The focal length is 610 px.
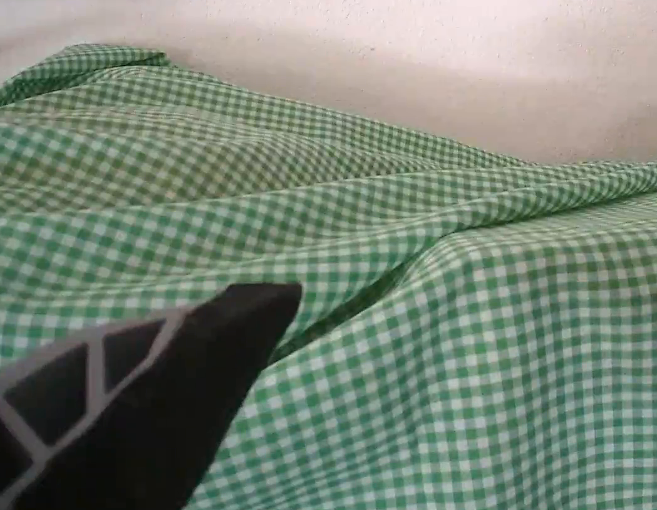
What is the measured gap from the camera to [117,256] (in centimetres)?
19.8

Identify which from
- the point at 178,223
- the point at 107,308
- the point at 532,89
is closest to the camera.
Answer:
the point at 107,308

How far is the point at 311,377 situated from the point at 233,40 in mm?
369

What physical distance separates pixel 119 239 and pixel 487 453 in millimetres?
131

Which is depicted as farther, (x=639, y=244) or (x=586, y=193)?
(x=586, y=193)

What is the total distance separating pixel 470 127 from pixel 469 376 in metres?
0.35

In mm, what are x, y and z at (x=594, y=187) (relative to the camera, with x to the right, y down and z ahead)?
(125, -29, 275)

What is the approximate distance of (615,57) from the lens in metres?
0.49

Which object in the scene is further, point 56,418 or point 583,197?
point 583,197

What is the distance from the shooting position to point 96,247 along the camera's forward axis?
19.8 cm

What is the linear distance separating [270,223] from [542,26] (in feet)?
1.25

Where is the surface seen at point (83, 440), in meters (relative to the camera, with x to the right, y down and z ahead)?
(-0.028, 0.021, 0.077)

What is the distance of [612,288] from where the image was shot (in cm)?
19.0

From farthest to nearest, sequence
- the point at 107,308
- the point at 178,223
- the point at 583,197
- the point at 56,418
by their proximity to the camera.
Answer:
the point at 583,197 > the point at 178,223 > the point at 107,308 > the point at 56,418

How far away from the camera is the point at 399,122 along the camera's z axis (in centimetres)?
50.6

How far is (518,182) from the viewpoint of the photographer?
0.890 feet

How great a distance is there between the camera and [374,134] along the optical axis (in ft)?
1.38

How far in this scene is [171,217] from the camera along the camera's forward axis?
20.9 cm

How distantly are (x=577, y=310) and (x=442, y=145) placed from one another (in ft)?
0.87

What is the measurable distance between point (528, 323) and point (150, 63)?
37.2 centimetres

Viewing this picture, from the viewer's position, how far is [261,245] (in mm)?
212

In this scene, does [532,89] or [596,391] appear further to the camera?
[532,89]

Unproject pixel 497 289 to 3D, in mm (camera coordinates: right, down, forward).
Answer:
(51, 12, 188)
